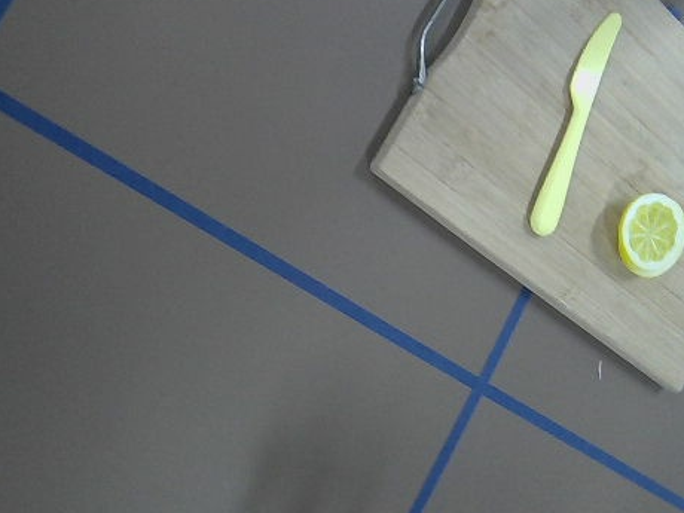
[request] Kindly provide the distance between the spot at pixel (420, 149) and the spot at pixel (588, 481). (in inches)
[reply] 12.2
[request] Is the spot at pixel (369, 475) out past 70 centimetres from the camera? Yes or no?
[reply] no
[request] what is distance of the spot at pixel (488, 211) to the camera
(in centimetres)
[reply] 49.5
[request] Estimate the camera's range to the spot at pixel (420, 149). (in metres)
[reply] 0.471
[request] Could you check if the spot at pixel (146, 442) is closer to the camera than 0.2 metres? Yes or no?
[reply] no
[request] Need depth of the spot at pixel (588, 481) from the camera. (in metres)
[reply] 0.566
